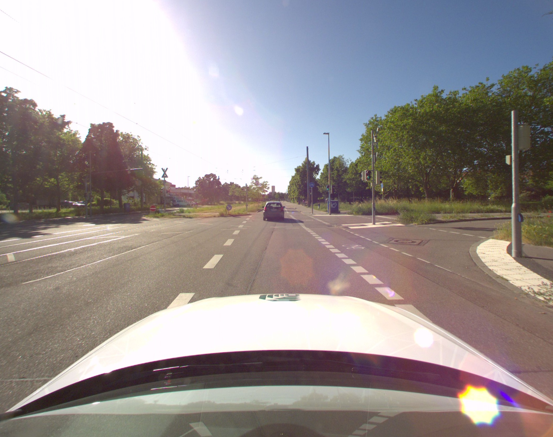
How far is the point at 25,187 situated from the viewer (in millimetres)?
25914

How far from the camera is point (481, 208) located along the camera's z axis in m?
21.5

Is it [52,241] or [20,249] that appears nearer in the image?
[20,249]

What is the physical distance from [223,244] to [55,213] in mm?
38497

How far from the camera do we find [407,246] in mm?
7903

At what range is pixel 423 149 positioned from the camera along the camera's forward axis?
91.4ft

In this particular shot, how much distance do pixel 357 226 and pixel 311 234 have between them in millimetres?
4184

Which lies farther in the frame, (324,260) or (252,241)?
(252,241)

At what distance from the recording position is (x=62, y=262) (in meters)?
6.65

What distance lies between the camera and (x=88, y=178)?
3423cm

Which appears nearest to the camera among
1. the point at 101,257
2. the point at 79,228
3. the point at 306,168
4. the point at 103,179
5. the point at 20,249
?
the point at 101,257

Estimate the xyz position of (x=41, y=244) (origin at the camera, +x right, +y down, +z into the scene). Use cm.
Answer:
(-893, 97, 944)

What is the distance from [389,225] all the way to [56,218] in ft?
118

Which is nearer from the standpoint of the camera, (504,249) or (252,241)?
(504,249)

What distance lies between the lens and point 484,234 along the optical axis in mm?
9130

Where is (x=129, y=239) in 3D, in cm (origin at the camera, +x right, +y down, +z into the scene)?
(-617, 85, 1045)

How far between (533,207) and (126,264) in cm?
3319

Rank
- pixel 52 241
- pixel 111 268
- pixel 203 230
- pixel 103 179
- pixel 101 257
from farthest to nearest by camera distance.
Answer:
pixel 103 179
pixel 203 230
pixel 52 241
pixel 101 257
pixel 111 268

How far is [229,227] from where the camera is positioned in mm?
15042

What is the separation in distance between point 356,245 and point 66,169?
40.9 meters

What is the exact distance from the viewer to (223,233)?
12.0 meters

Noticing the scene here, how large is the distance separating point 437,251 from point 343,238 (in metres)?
3.39

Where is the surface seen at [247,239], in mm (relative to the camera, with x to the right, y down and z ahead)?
(-1187, 827, 10129)
